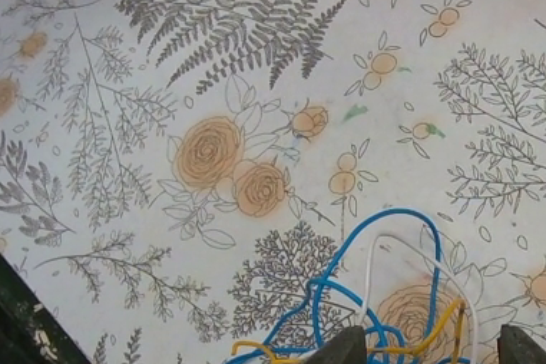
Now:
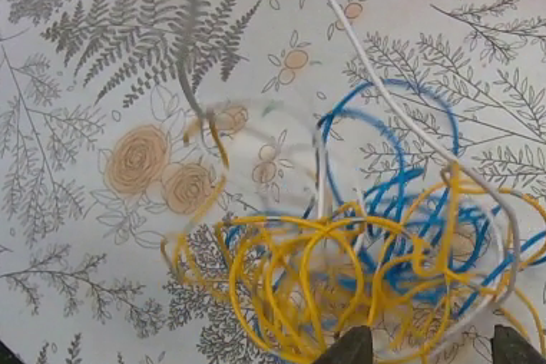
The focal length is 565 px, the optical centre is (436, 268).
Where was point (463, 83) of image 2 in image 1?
out of view
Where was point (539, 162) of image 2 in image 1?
out of view
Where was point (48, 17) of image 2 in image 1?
out of view
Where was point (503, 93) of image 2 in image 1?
out of view
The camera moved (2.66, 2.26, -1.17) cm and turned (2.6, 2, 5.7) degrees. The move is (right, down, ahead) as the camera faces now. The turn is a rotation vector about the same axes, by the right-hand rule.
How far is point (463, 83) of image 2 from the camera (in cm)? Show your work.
Same point in image 1: out of view, so can't triangulate
Depth ≈ 24.4 cm
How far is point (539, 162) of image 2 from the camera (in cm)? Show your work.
Same point in image 1: out of view, so can't triangulate
Depth ≈ 22.3 cm
